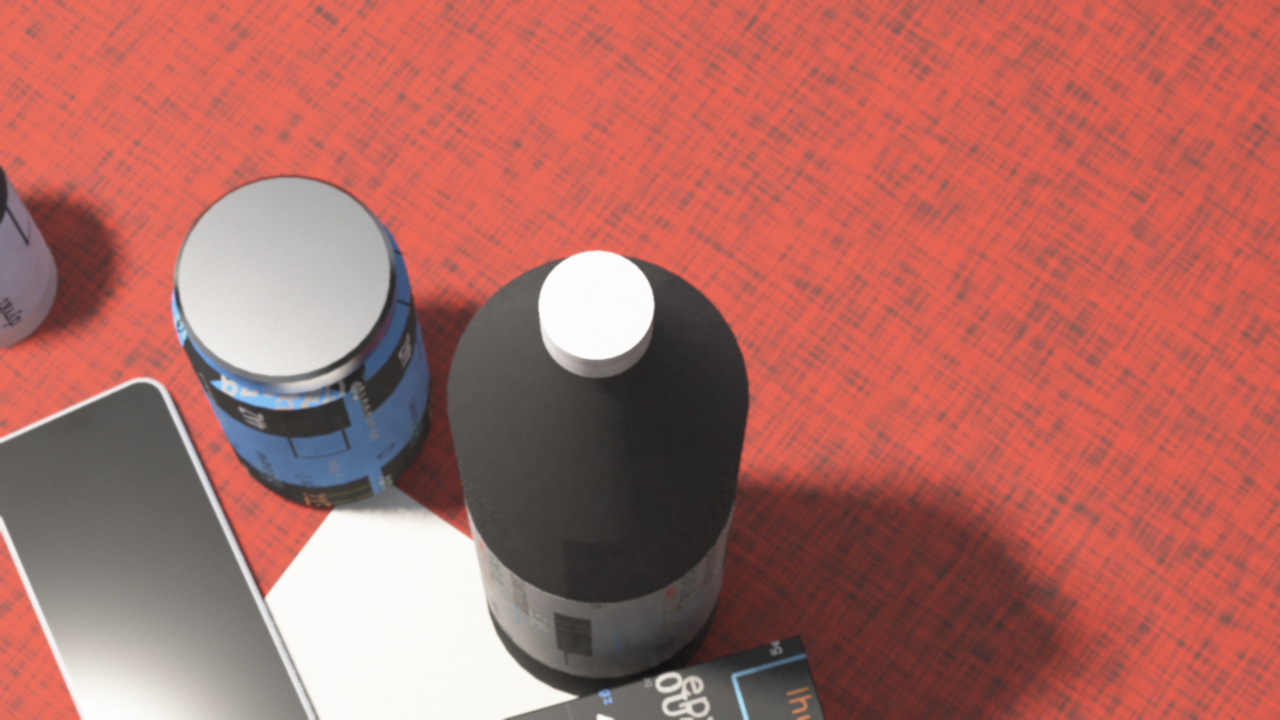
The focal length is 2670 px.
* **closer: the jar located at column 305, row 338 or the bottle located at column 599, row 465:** The bottle
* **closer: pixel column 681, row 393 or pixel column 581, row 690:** Pixel column 681, row 393
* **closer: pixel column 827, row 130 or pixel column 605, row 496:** Pixel column 605, row 496
